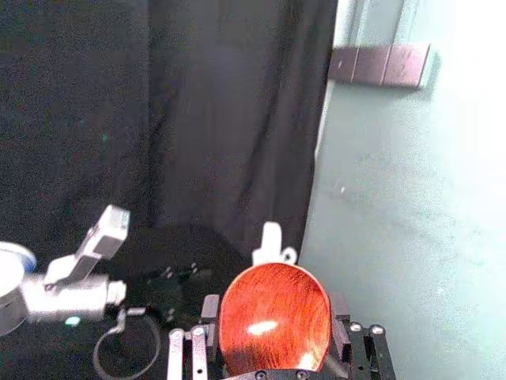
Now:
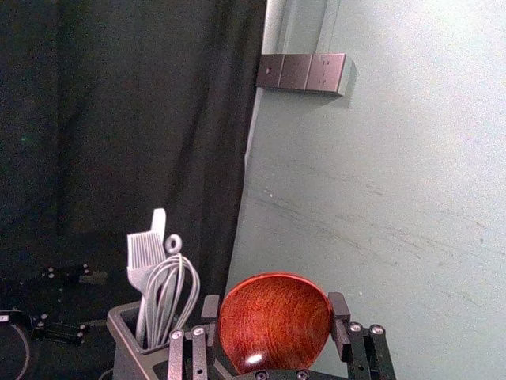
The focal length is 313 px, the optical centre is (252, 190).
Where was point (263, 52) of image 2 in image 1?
[335, 44]
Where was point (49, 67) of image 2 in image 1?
[140, 79]
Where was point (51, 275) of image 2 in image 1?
[169, 275]
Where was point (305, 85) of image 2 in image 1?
[382, 78]
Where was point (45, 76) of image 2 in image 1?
[137, 87]
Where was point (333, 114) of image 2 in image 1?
[412, 107]
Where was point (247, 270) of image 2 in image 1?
[316, 265]
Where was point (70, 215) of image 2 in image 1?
[158, 210]
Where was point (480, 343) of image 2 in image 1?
out of view
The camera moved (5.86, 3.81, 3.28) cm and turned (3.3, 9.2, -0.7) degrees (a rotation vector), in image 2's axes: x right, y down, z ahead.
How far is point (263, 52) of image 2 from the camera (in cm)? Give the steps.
In image 1: (335, 44)
Lens distortion: small
Without the rotation = (335, 44) rotated by (-3.3, -9.2, 0.7) degrees = (283, 70)
Parallax in x = 283 - 263 = 20 px
Pixels from centre = 283 - 252 = 31 px
Depth = (focal length * move right - pixels from centre * move ahead) / parallax = (313 * 5.86 - 31 * 3.28) / 20 = (1834.18 - 101.68) / 20 = 1732.5 / 20 = 86.6 cm
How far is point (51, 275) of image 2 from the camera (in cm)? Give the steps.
In image 1: (169, 275)
Lens distortion: small
Without the rotation = (169, 275) rotated by (-3.3, -9.2, 0.7) degrees = (109, 299)
Parallax in x = 109 - 51 = 58 px
Pixels from centre = 109 - 252 = -143 px
Depth = (focal length * move right - pixels from centre * move ahead) / parallax = (313 * 5.86 - (-143) * 3.28) / 58 = (1834.18 - (-469.04)) / 58 = 2303.22 / 58 = 39.7 cm
